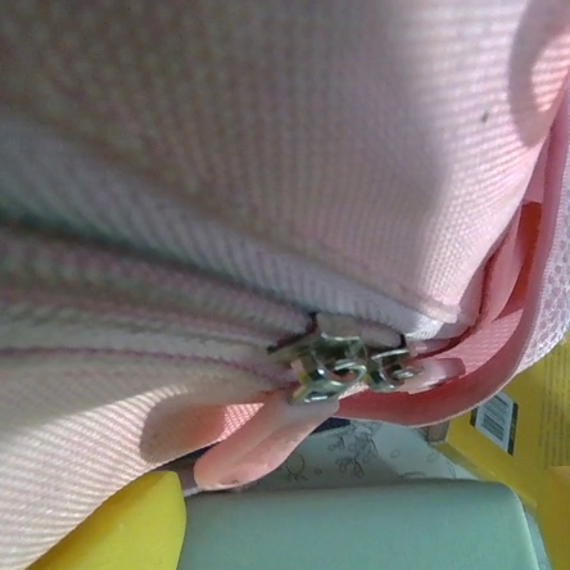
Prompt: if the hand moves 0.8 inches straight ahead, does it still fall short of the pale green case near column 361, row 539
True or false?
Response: true

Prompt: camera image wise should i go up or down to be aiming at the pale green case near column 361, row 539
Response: down

